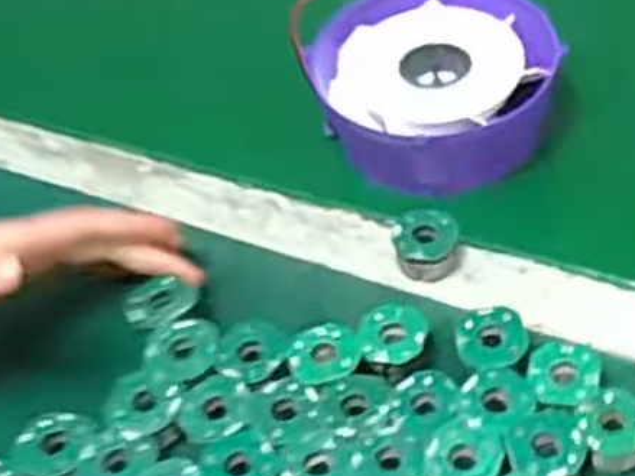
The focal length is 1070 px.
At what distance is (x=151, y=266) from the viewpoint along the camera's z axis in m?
0.514

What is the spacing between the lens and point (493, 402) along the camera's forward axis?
0.443 metres

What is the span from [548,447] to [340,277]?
5.83 inches

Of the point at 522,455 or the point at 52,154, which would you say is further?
the point at 52,154

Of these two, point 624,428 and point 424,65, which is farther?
point 424,65

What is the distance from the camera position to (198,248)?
53.8cm

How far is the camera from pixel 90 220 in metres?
0.508

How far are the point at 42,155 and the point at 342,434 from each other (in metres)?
0.273

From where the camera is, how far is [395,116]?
0.563 m

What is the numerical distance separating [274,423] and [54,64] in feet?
2.823

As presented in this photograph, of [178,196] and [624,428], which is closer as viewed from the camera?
[624,428]

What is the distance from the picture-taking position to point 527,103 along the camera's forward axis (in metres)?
0.545

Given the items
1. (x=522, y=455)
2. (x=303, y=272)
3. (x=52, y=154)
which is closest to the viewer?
(x=522, y=455)

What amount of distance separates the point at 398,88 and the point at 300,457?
0.221 m

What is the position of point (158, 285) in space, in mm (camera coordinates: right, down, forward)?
(-74, 23, 513)

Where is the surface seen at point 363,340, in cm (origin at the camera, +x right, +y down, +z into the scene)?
(2.1, 4.6, 47.8)

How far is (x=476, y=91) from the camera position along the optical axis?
1.836 feet

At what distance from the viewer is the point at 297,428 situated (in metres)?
0.451

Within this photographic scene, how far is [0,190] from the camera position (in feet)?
1.996

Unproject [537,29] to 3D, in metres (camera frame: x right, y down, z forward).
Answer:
(0.118, -0.112, 0.572)

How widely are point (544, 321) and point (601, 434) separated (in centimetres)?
8.0

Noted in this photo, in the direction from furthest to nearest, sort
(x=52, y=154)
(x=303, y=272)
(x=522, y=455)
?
(x=52, y=154) → (x=303, y=272) → (x=522, y=455)

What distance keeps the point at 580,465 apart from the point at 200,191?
10.30 inches
